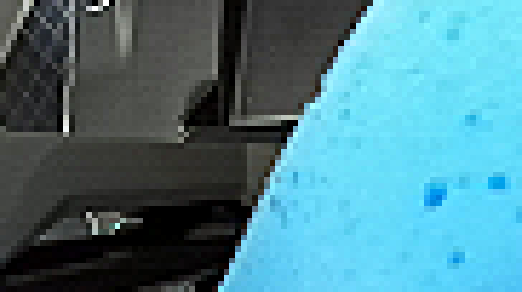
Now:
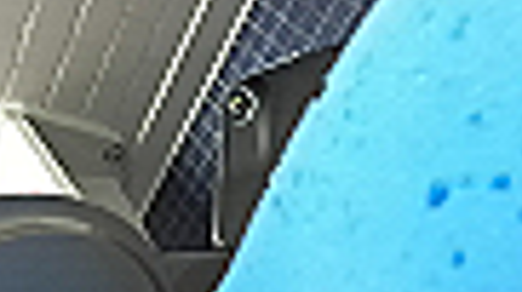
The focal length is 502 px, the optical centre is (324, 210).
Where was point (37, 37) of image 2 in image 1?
out of view
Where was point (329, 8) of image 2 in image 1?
out of view
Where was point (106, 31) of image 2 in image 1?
out of view
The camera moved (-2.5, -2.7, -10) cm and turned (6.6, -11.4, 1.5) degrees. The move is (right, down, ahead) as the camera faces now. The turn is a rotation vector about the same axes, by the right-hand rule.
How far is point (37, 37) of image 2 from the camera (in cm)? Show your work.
Same point in image 1: out of view, so can't triangulate
Estimated depth ≈ 104.5 cm
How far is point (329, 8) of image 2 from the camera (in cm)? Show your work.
Same point in image 1: out of view, so can't triangulate
Estimated depth ≈ 101.1 cm
